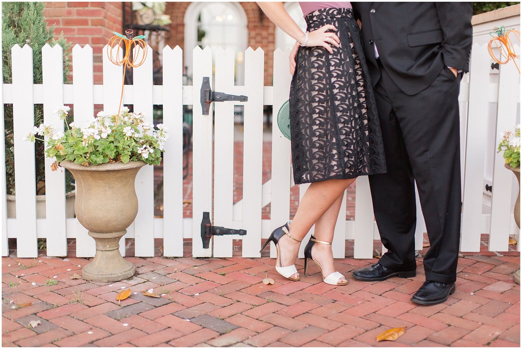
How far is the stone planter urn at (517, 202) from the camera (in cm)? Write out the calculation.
Opposite edges: (507, 163), (519, 229)
Physical span ~ 37.9 cm
Apparent span = sqrt((519 - 507)**2 + (229 - 163)**2) = 67 px
Focal length ~ 520 px
Distance from the camera = focal length * physical span / apparent span = 520 * 37.9 / 67 = 294.1 cm
